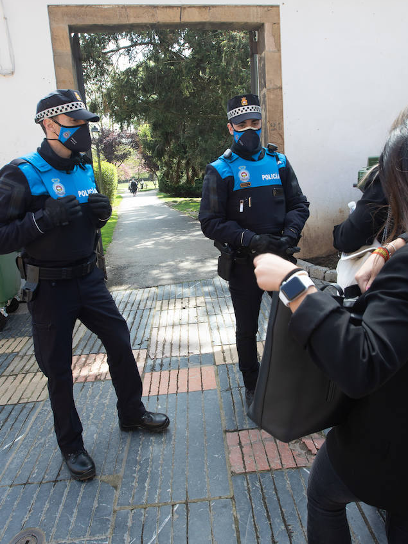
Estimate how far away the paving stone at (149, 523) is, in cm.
210.4
